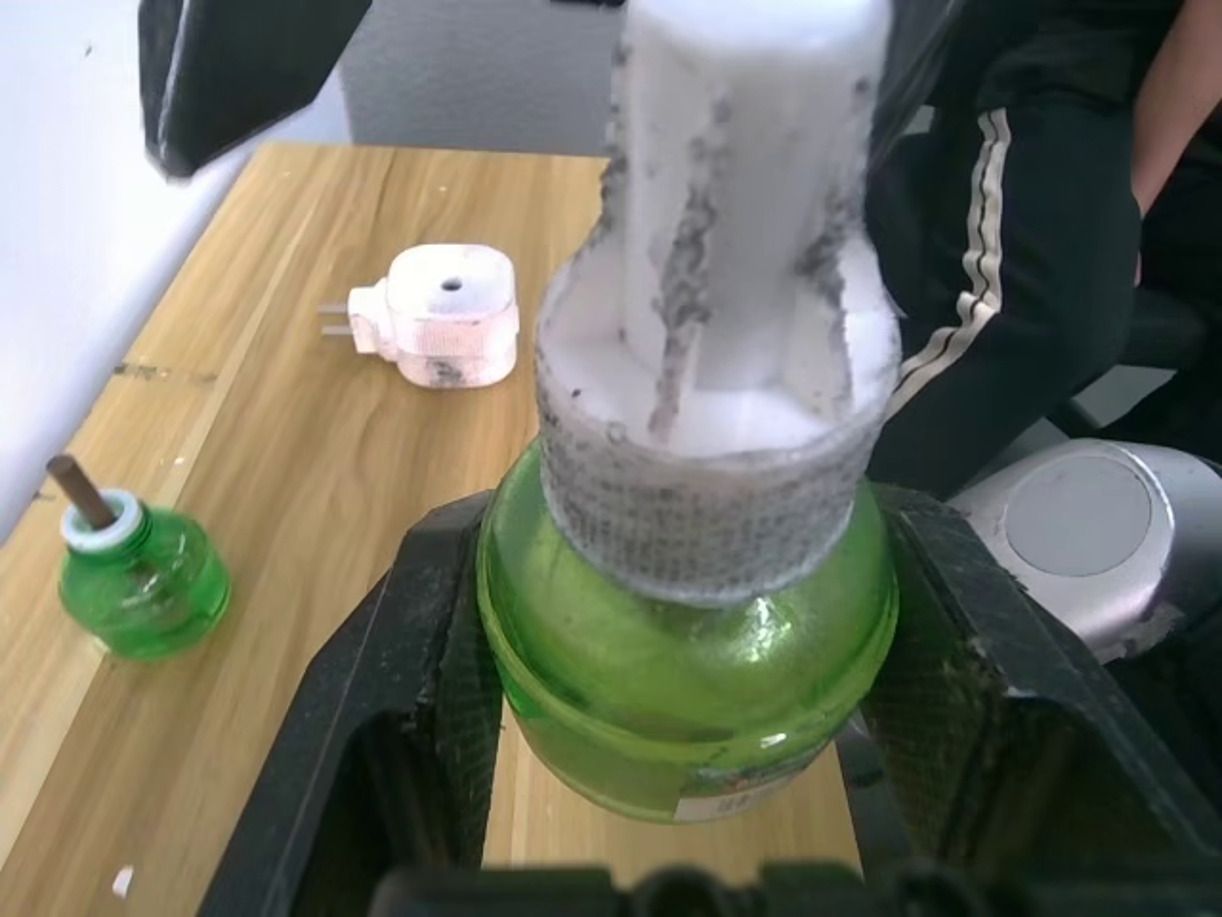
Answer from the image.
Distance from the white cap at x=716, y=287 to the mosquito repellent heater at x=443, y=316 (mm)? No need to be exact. 278
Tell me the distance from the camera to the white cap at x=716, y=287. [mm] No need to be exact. 51
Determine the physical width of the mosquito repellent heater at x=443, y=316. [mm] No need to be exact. 73
